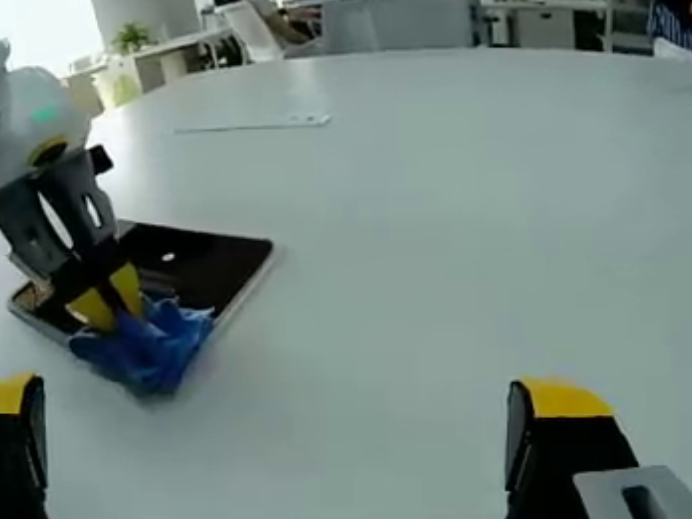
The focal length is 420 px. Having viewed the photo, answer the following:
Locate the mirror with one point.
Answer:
(179,263)

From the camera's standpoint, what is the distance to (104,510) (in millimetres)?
154

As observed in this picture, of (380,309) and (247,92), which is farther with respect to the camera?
(247,92)

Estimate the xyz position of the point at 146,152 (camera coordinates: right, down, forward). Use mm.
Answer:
(-318, -170, 602)

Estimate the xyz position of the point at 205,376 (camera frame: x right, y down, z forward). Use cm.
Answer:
(-8.0, 7.2, 23.3)

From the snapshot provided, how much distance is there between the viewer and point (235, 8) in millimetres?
2069

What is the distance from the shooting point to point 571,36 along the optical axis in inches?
80.35

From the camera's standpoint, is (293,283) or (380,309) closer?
(380,309)

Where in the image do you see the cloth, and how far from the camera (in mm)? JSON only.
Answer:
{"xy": [144, 343], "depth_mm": 225}

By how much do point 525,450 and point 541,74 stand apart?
0.864 metres

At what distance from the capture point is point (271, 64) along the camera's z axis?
119.0 centimetres

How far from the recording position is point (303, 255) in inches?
13.03

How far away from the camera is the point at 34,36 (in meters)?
2.817

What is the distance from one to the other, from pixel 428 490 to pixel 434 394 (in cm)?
5.6

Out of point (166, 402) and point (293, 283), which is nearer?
point (166, 402)

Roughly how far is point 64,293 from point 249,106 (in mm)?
627

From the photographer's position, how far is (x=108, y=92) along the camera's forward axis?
3.162 m

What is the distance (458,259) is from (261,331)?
15.1 cm

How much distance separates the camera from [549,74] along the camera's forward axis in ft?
2.455
